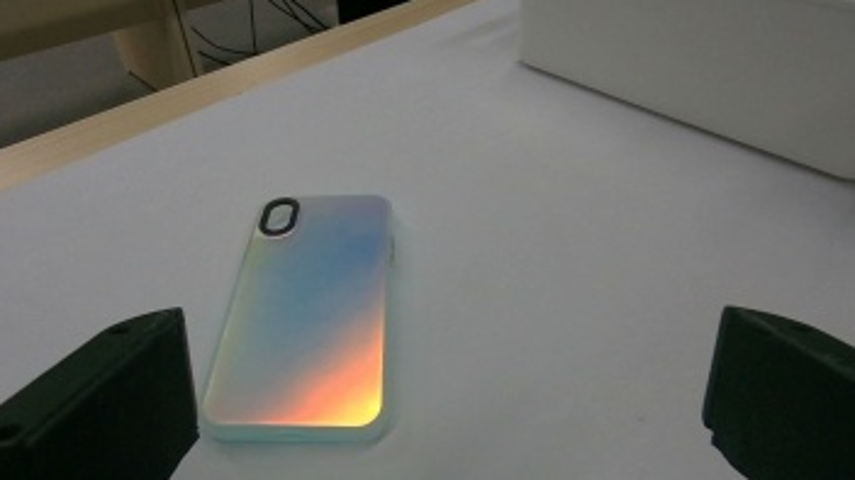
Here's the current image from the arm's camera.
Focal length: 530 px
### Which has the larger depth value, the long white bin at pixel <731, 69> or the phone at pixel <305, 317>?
Looks like the long white bin.

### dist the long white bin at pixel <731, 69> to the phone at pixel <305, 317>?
Somewhere around 29.9cm.

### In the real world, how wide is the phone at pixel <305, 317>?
Around 7.4cm across.

